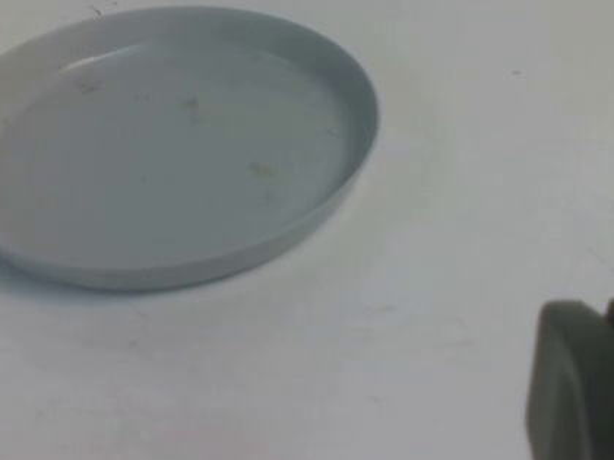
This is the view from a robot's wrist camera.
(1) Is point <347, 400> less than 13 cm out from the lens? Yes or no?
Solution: no
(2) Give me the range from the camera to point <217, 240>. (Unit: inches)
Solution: around 13.7 in
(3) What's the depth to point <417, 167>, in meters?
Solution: around 0.388 m
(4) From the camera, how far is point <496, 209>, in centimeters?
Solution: around 36.7 cm
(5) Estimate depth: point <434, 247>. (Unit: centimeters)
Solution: around 35.0 cm
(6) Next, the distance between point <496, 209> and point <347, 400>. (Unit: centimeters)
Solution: around 11.6 cm
